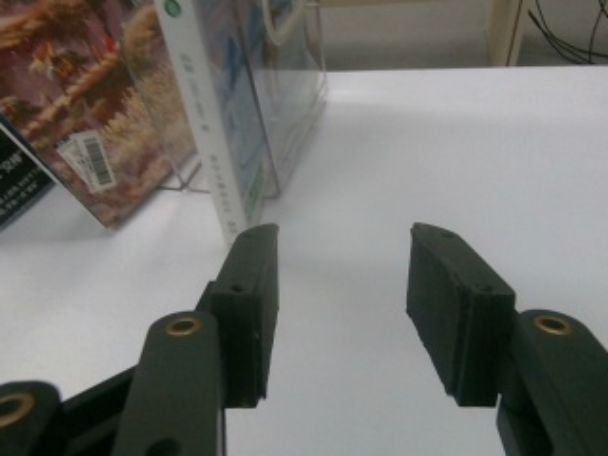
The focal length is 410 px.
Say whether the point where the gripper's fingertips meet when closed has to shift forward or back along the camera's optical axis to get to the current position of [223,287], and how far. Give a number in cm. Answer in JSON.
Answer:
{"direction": "back", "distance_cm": 3.8}

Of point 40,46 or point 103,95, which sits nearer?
point 40,46

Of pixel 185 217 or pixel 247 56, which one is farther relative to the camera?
pixel 185 217

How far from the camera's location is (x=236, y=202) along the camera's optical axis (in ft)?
0.792

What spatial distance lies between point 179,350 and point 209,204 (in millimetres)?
251

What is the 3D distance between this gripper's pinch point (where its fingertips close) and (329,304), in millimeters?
124

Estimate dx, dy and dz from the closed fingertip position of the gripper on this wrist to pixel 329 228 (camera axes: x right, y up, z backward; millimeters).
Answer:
(7, 6, -159)

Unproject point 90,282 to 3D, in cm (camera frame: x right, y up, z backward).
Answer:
(-14.0, -3.5, -27.0)

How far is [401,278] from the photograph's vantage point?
0.774ft

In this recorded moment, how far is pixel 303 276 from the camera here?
24.8cm

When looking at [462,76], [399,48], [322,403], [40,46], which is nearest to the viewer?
[322,403]

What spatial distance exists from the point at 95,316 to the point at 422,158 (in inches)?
9.69

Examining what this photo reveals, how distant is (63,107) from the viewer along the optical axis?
0.266 meters

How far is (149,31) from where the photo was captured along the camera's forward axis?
0.315m

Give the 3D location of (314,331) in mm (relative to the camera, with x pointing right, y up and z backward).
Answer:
(6, -56, -221)

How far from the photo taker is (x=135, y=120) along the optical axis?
1.007ft

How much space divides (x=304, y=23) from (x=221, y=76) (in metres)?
0.143

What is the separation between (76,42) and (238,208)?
6.29 inches

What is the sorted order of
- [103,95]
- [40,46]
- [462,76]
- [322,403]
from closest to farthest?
[322,403] → [40,46] → [103,95] → [462,76]

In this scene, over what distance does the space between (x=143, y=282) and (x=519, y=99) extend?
327 millimetres

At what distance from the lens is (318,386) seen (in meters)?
0.200

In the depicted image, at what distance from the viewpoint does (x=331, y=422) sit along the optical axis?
18.8cm

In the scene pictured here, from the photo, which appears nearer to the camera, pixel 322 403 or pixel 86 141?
pixel 322 403

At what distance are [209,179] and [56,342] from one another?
5.24 inches

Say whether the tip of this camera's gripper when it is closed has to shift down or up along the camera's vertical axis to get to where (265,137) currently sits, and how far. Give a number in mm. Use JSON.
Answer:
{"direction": "up", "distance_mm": 65}

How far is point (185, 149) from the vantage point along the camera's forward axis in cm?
33.5

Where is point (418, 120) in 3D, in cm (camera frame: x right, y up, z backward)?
(9.6, 8.9, -34.3)
